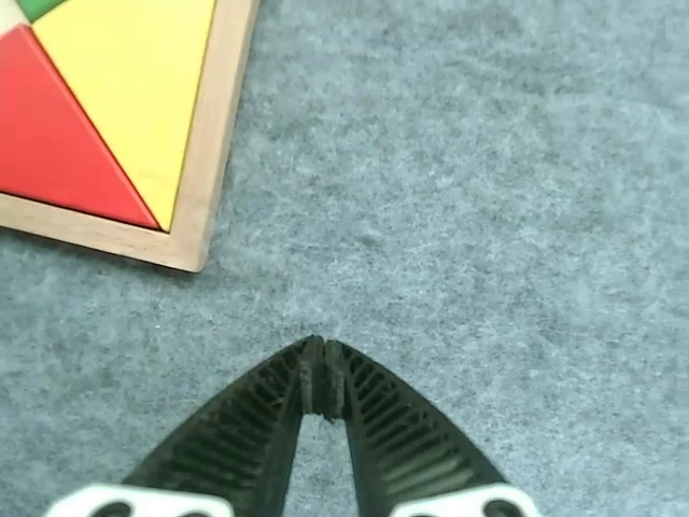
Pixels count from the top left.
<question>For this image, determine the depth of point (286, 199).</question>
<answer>156 mm.</answer>
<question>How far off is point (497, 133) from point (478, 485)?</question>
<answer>110 mm.</answer>
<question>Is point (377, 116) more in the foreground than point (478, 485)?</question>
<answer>No.</answer>
